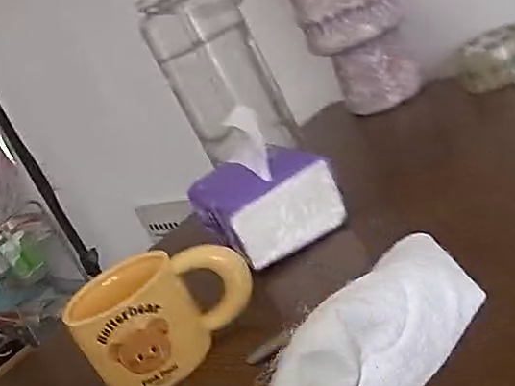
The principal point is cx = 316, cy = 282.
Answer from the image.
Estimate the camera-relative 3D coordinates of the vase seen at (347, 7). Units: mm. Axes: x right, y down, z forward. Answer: (61, -292, 809)
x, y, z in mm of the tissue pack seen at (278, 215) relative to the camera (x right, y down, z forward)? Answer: (-14, -33, 597)
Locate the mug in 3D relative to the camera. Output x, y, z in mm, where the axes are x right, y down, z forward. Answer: (-110, 49, 494)
